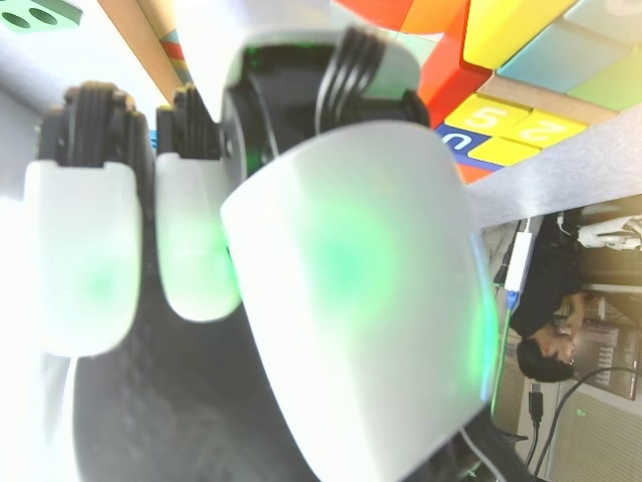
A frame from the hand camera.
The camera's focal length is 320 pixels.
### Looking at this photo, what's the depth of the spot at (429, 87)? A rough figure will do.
0.15 m

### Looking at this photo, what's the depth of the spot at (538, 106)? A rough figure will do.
0.14 m

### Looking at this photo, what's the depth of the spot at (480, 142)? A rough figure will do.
0.18 m

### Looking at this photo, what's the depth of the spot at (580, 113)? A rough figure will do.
0.14 m

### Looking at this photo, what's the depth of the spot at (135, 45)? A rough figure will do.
0.15 m

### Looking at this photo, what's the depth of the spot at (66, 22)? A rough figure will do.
0.16 m

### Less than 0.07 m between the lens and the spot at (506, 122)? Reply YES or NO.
NO

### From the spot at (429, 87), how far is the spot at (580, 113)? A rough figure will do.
0.07 m

